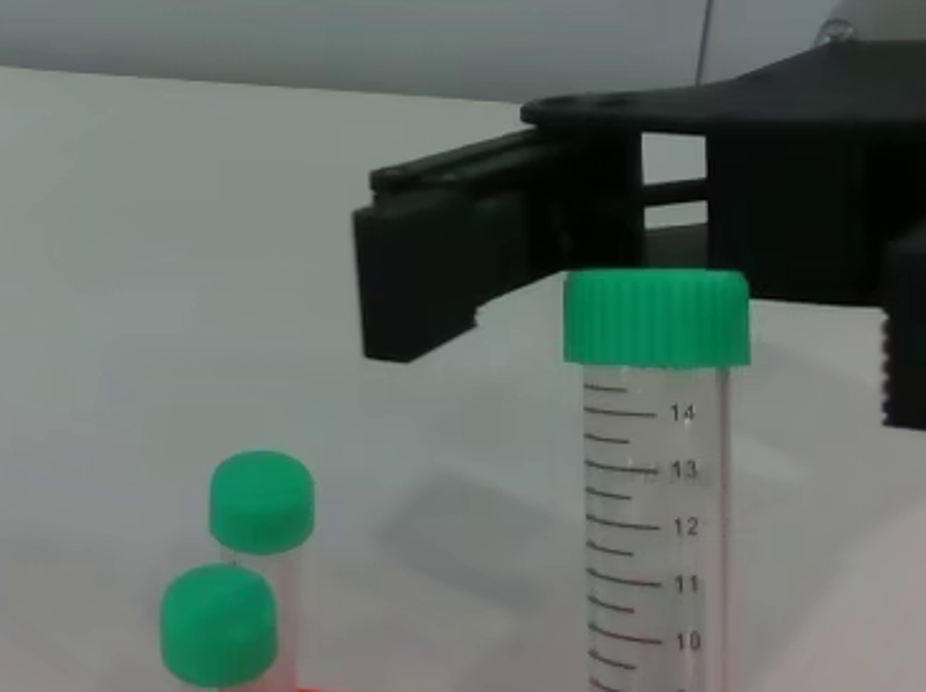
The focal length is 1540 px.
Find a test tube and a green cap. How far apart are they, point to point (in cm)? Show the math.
Test tube: pixel (216, 617), depth ≈ 26.9 cm
Green cap: pixel (262, 493), depth ≈ 30.2 cm
Gap across the image ≈ 1.7 cm
Depth gap = 30.2 - 26.9 = 3.3 cm
Distance = √(gap across the image² + depth gap²) = √(1.7² + 3.3²) = 3.7 cm
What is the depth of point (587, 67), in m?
0.77
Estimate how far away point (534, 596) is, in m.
0.45
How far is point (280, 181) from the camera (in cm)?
68.9
